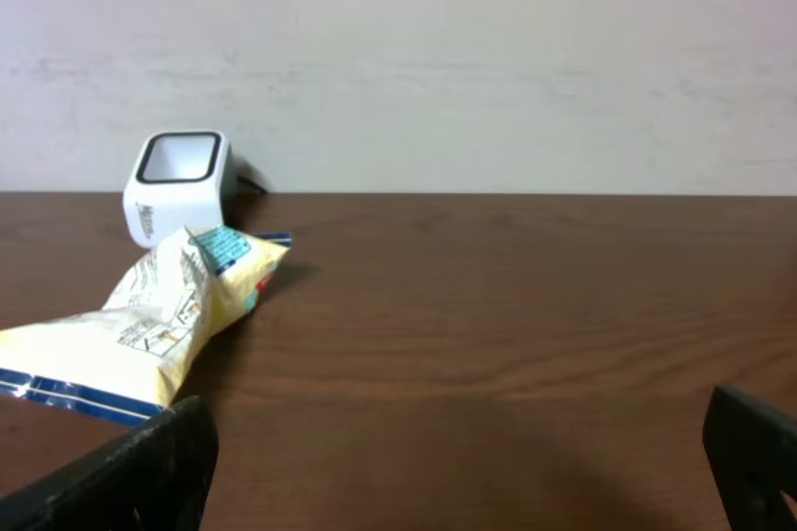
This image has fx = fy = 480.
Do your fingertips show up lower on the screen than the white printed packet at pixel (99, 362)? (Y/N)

Y

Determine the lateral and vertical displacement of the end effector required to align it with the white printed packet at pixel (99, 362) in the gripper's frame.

left by 7.8 inches and down by 3.5 inches

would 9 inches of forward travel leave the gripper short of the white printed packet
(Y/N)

N

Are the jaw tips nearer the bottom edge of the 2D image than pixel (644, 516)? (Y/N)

N

